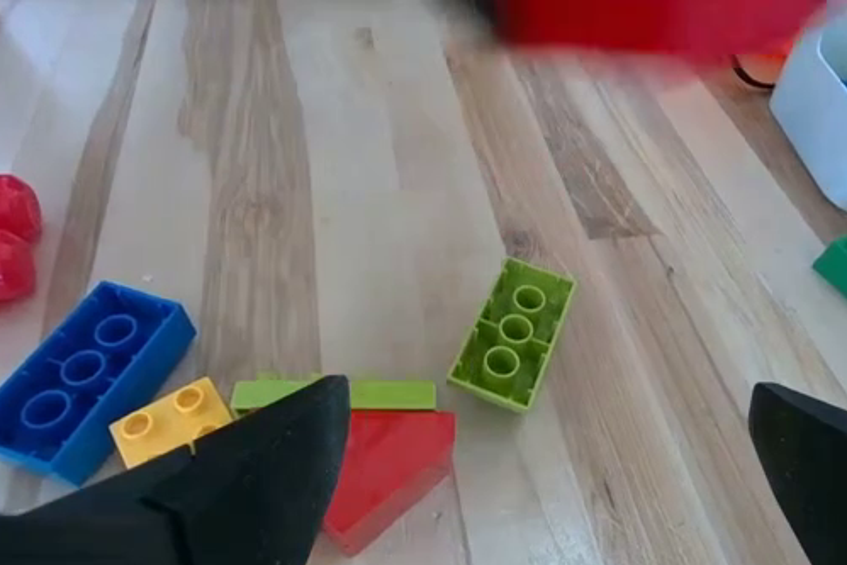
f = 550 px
Operator: Should the gripper head left in the camera's view if it wants to get sideways closer to the blue brick at pixel (95, 372)?
Robot: yes
Operator: Scanning this image left to right, as in English, would you reach the yellow brick at pixel (185, 414) before or after the centre?
Robot: before
